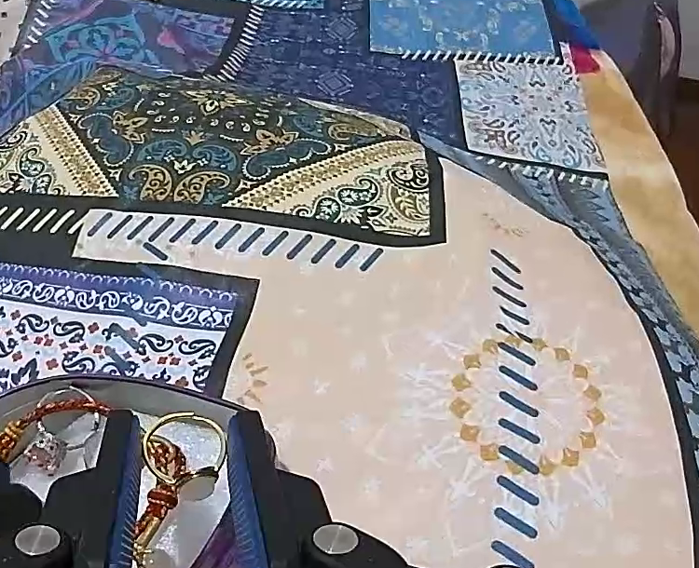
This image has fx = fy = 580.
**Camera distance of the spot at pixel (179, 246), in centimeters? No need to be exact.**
roughly 23 centimeters

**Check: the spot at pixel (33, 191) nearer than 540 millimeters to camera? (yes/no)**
yes

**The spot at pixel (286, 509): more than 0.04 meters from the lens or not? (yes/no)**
yes

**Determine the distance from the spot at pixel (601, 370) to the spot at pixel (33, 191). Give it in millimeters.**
roughly 263 millimeters

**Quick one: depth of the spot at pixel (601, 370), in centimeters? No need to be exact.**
roughly 19 centimeters

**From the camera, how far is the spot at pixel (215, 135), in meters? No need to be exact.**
roughly 0.28 meters

